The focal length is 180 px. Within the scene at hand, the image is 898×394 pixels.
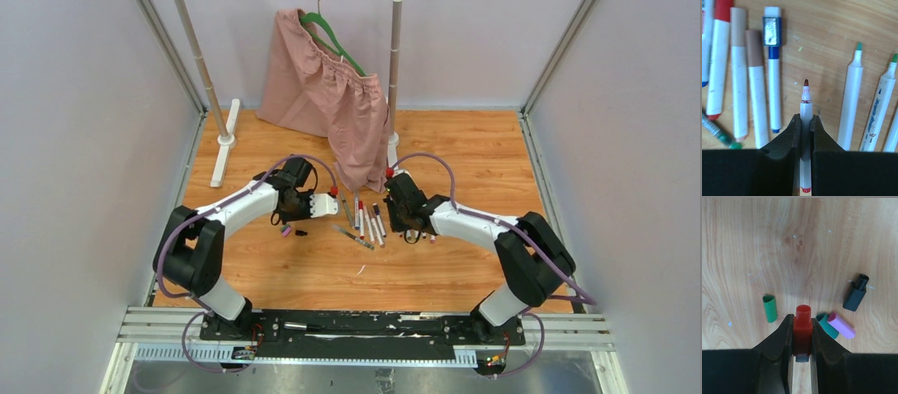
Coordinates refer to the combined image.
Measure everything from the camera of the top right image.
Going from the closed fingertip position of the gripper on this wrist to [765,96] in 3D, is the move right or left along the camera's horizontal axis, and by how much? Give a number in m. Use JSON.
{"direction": "left", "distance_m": 0.040}

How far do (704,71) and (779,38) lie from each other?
0.246 ft

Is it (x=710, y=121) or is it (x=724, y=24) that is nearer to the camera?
(x=724, y=24)

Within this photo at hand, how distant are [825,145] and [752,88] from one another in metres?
0.100

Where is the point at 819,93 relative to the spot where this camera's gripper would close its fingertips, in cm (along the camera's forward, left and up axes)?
(1.4, -1.1, 2.3)

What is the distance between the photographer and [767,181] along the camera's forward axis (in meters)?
0.049

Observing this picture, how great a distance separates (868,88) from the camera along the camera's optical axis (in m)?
0.155

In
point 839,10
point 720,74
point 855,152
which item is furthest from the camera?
point 720,74

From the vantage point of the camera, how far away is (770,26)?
14.2 centimetres

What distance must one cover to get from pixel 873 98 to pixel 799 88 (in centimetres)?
6.9

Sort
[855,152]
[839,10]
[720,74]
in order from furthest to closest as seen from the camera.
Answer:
[720,74] > [839,10] > [855,152]

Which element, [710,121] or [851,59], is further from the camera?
[710,121]

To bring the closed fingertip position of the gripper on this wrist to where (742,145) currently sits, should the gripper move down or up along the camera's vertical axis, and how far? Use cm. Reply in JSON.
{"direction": "down", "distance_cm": 3.1}

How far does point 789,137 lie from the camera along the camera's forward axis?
96 mm

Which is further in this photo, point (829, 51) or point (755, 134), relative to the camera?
point (755, 134)

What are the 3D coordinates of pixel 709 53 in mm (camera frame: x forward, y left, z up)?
(161, 79, 39)

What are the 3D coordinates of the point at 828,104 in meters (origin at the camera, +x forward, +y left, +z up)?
(0.165, -0.028, -0.006)

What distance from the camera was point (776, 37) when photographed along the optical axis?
0.145 meters

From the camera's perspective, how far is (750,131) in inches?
7.30

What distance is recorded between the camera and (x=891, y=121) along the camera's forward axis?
16.0 cm

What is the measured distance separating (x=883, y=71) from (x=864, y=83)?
0.019 meters

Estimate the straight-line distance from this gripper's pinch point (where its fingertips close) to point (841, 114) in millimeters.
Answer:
36

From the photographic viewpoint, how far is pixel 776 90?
0.535ft

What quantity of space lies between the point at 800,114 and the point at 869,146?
8.6cm

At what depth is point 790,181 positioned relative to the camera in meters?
0.067

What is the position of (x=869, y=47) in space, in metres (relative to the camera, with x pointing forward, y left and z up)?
(0.145, -0.060, 0.043)
